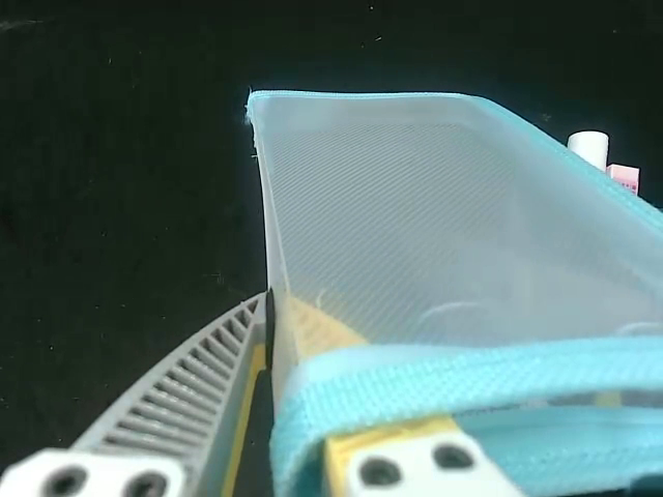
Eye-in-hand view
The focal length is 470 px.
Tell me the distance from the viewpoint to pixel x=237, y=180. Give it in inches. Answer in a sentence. The camera is separated from pixel x=237, y=180 by 11.4 in.
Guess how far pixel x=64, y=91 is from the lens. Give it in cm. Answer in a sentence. The camera is separated from pixel x=64, y=91 by 30.1 cm.
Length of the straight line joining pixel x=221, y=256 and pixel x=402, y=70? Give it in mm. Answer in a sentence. A straight line from pixel x=221, y=256 to pixel x=402, y=70 would be 165 mm long.
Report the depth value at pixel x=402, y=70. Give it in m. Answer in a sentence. The distance between the lens and pixel x=402, y=70 is 0.304 m.
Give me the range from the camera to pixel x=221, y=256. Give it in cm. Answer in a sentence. From the lens, pixel x=221, y=256 is about 28.1 cm away.
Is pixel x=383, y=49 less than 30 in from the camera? Yes.
